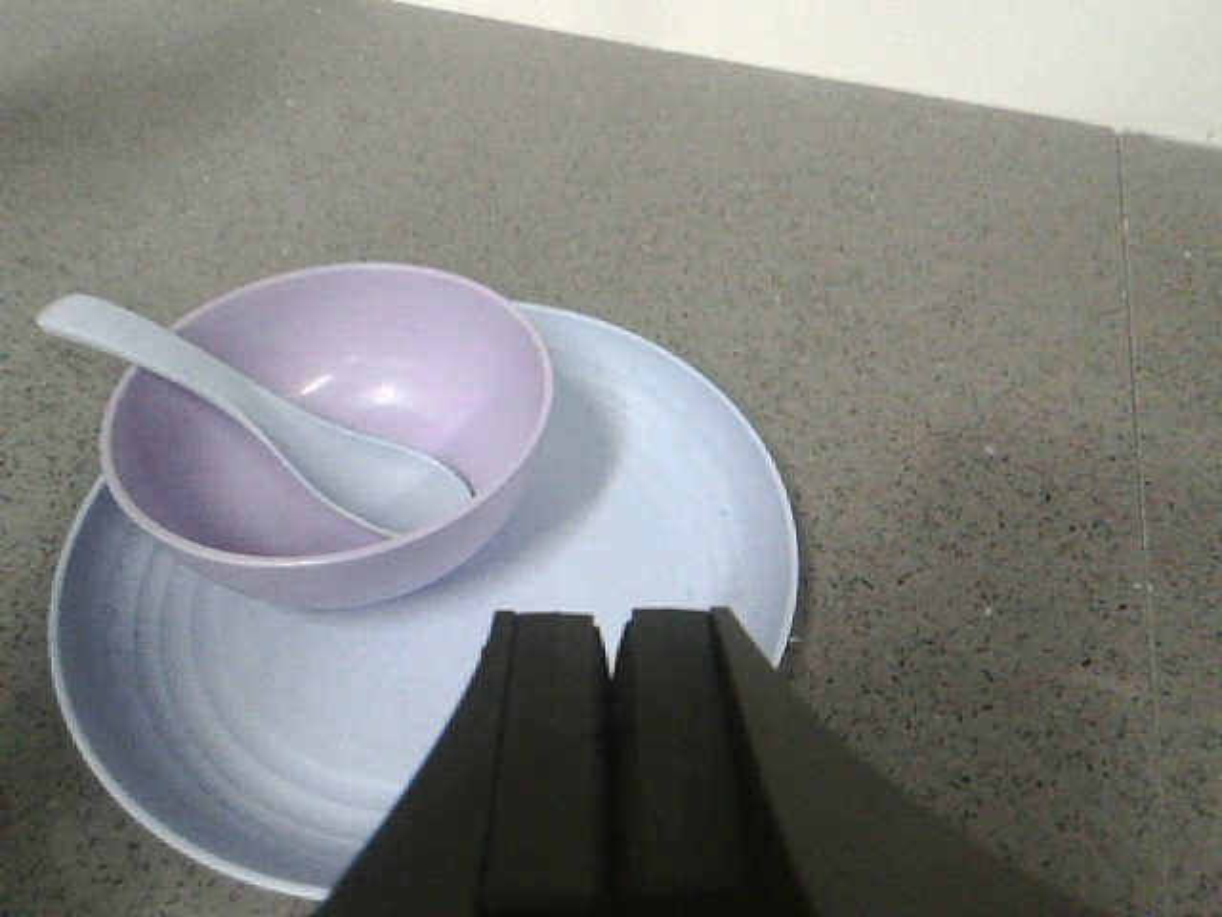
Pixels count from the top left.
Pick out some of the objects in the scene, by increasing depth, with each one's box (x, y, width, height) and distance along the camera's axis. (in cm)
- light blue plate: [50, 306, 748, 594], 26.9 cm
- purple bowl: [101, 264, 453, 345], 34.6 cm

